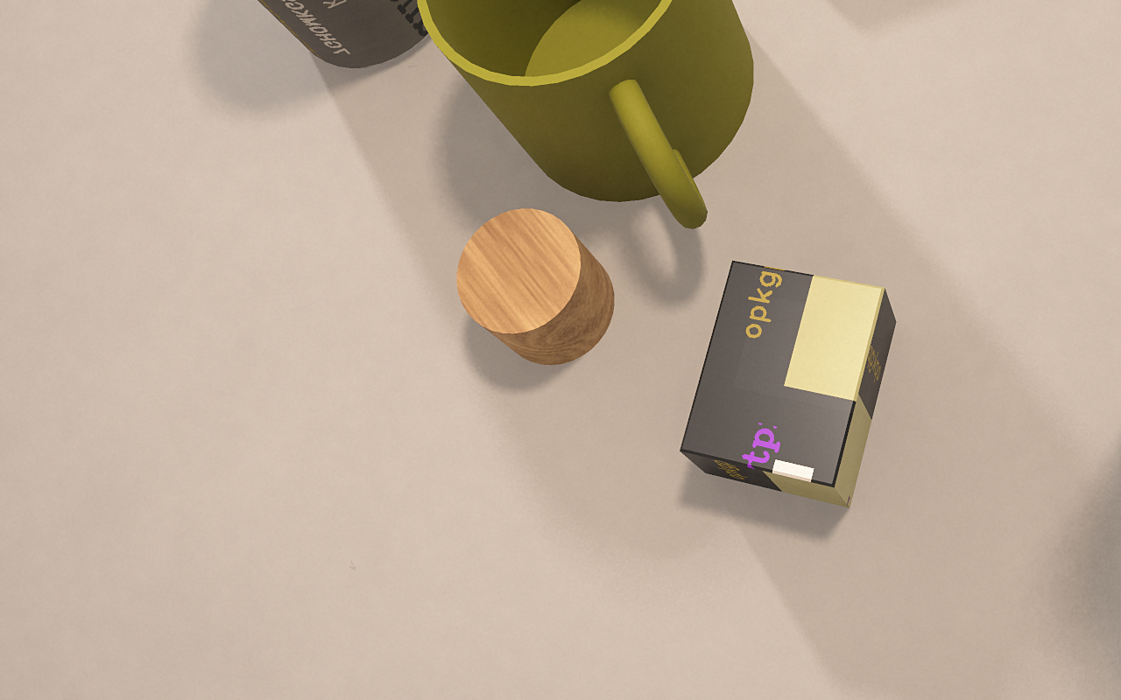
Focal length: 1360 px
**Question:** Depth reading at the box at pixel 790,381, in centimetres? Leave out the unit.
**Answer:** 41.0

**Question:** What's the camera's distance to the cylinder at pixel 535,287, in centimetres? Leave out the unit.
**Answer:** 44.4

**Question:** From this vantage point, how far off is the mug at pixel 588,101, in centimetres? Leave out the unit.
**Answer:** 41.3

**Question:** What's the camera's distance to the spot at 498,10, in centimetres? Leave out the unit.
**Answer:** 47.9

